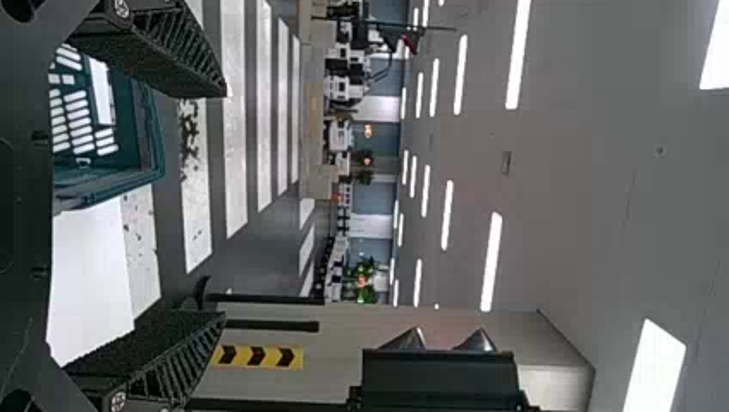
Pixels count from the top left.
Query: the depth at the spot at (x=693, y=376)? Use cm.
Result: The camera is 170.4 centimeters from the spot at (x=693, y=376).
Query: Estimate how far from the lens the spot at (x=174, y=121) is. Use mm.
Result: It's 2185 millimeters away.
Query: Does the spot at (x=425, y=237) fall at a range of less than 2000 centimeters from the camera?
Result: yes
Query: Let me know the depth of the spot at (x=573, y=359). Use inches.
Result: Roughly 98.2 inches.
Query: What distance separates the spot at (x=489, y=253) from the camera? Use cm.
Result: Maybe 439.7 centimeters.
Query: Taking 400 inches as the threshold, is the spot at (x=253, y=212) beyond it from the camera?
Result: no
